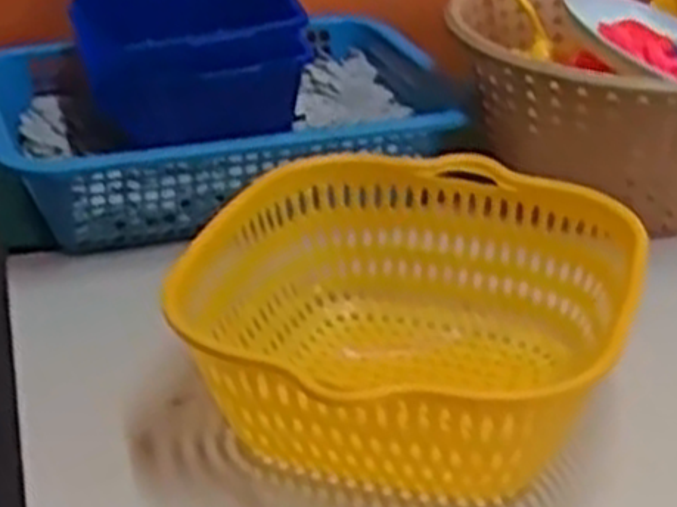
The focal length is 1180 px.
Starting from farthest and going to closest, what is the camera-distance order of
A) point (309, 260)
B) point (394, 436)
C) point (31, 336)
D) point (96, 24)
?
point (96, 24) → point (31, 336) → point (309, 260) → point (394, 436)

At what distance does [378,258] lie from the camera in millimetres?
634

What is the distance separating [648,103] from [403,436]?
0.931 ft

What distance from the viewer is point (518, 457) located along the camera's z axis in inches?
18.24

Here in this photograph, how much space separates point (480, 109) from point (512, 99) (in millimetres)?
39

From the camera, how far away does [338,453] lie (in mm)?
491

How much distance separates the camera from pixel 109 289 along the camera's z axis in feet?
2.271

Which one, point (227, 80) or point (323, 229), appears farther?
point (227, 80)

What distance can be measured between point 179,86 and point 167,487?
0.949ft

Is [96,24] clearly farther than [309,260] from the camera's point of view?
Yes

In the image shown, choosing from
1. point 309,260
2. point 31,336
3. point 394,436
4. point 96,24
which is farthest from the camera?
point 96,24

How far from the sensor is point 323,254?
0.629 metres

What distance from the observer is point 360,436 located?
0.470m

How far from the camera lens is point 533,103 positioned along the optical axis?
691 millimetres

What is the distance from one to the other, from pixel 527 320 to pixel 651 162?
13.6cm

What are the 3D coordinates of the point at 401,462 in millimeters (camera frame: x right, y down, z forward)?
(26, 86, 484)

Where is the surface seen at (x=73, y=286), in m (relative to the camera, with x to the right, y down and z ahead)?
(-0.152, 0.019, 0.690)

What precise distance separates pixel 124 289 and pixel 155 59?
134mm

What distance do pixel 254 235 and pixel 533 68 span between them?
0.631ft

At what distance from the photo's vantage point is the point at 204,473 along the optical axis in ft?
1.722

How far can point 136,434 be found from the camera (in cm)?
54.1

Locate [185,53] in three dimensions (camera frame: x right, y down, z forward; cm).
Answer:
(-8.9, -11.6, 70.0)

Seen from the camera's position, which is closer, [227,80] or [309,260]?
[309,260]
